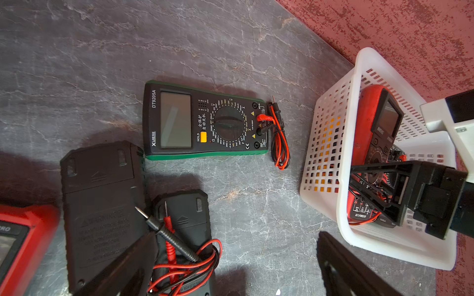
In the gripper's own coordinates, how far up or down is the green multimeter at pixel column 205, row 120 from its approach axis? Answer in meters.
up by 0.020 metres
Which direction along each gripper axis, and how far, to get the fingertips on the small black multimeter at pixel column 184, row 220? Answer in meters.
left by 0.056 metres, down by 0.063 metres, forward by 0.068 metres
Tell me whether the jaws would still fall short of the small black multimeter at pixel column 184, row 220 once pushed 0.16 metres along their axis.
no
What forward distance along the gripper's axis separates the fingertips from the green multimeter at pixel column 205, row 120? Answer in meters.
0.141 metres
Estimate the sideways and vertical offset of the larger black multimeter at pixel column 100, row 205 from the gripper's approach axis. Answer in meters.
left by 0.119 metres, down by 0.021 metres
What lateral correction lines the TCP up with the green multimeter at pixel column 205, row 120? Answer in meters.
left by 0.039 metres
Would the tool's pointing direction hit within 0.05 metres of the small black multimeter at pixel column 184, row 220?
no
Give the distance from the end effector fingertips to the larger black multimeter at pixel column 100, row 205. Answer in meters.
0.129 metres
